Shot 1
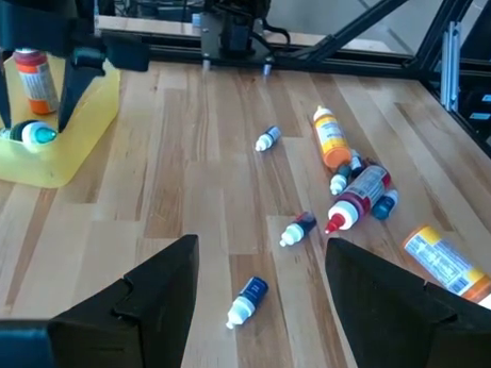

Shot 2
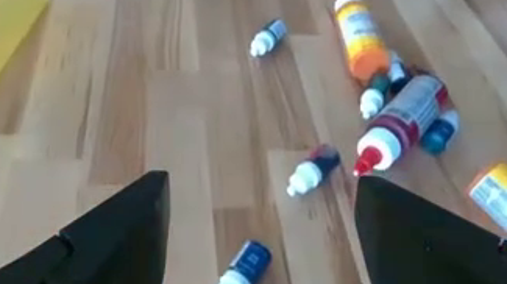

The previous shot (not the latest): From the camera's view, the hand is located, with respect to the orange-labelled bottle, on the right.
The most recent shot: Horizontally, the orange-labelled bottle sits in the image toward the right.
